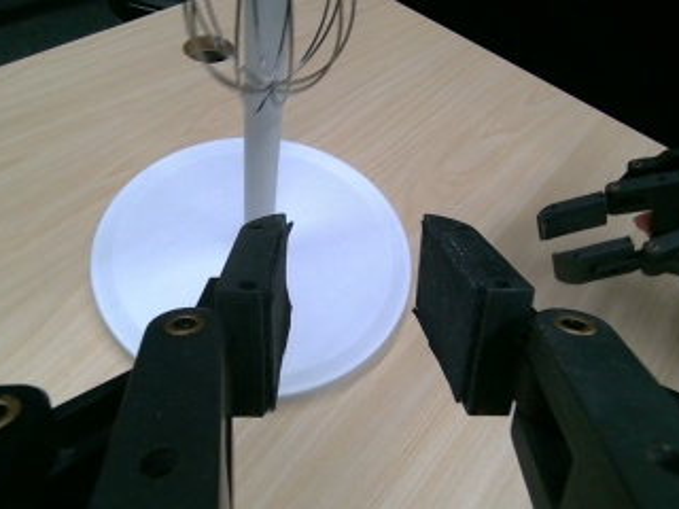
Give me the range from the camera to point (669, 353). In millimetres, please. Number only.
324
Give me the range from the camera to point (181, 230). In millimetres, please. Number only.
304
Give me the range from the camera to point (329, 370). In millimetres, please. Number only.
264
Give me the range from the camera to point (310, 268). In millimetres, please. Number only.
304
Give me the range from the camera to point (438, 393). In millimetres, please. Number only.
279
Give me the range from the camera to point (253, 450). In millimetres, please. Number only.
243
